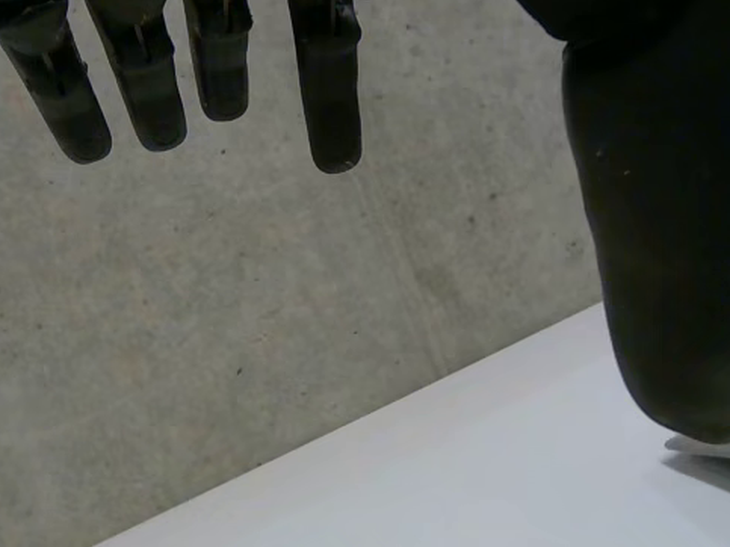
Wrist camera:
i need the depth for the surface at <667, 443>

Approximately 32 centimetres.

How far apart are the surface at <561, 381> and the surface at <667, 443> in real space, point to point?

Approximately 17 centimetres.

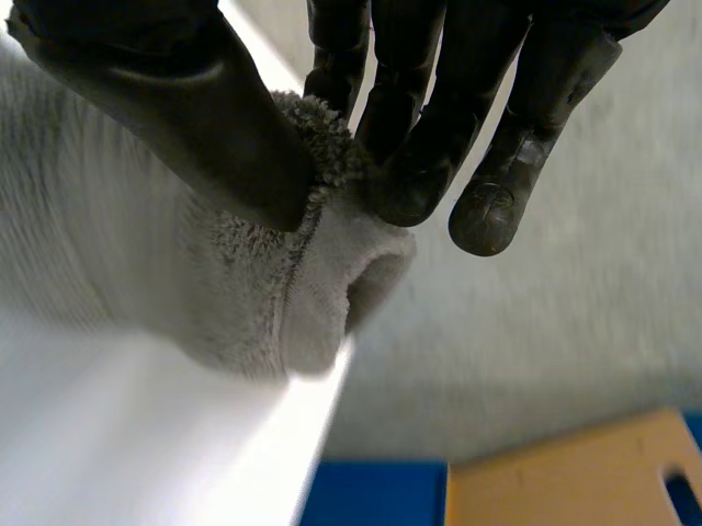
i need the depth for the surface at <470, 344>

Approximately 73 centimetres.

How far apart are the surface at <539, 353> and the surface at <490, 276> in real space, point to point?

Approximately 17 centimetres.

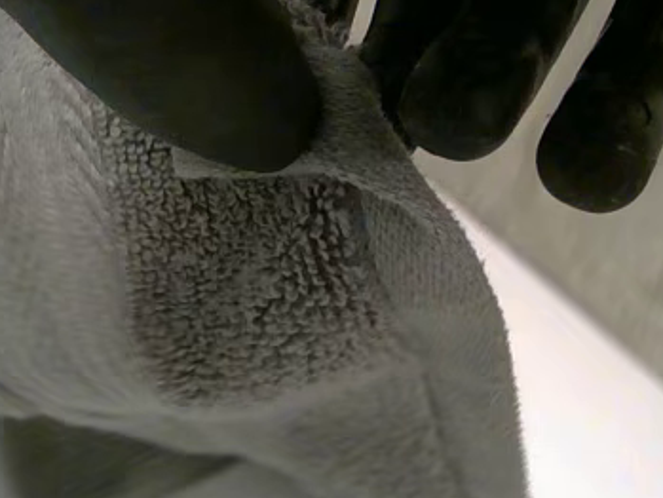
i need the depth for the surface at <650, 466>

Approximately 56 centimetres.

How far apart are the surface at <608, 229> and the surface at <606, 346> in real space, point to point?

Approximately 11 centimetres.

